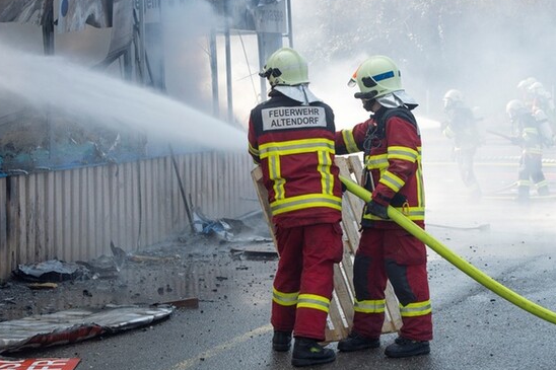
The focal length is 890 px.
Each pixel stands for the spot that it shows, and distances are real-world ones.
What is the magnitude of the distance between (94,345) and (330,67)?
78.2 feet

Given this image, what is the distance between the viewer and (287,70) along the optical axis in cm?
548

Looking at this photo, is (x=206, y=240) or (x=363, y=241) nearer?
(x=363, y=241)

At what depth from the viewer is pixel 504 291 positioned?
5.26 meters

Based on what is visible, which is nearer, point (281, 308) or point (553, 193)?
point (281, 308)

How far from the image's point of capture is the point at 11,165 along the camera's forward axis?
809 cm

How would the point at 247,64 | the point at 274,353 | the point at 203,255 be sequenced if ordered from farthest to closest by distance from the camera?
the point at 247,64 > the point at 203,255 > the point at 274,353

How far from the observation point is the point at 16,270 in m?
7.70

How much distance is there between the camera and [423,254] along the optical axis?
18.2 feet

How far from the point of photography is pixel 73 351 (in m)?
5.53

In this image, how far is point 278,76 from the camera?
5.49 m

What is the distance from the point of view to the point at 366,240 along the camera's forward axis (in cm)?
567

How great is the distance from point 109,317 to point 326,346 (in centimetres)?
154

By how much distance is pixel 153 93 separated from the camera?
10535mm

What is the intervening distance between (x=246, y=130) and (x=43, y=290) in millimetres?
6559

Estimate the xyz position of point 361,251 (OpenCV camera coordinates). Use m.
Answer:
(0.53, 0.43, 5.68)

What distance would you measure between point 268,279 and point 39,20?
338 cm

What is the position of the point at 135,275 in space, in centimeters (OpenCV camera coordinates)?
(-132, 84, 826)

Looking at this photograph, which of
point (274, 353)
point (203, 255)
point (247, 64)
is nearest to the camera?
point (274, 353)

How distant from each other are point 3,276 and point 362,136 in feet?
11.7

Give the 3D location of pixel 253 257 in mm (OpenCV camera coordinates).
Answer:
(-253, 743, 9069)

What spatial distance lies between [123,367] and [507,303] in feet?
9.99

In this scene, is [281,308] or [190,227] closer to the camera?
[281,308]
